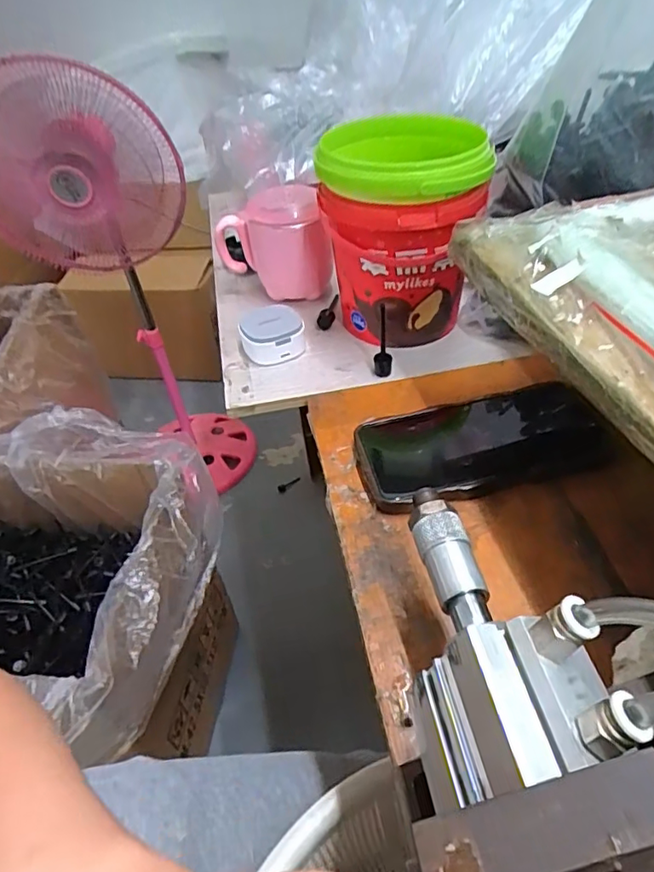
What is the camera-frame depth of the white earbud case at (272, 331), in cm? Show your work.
Opposite edges: (239, 335), (304, 335)
Actual span parallel to the image plane ≈ 5.8 cm
Apparent span = 304 − 239 = 65 px
Focal length ≈ 550 px
Distance = focal length × actual span ÷ apparent span = 550 × 5.8 ÷ 65 = 49.1 cm
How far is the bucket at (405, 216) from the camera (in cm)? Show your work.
Opposite edges: (404, 113), (404, 348)
Actual span parallel to the image plane ≈ 19.9 cm
Apparent span = 348 − 113 = 235 px
Distance = focal length × actual span ÷ apparent span = 550 × 19.9 ÷ 235 = 46.6 cm
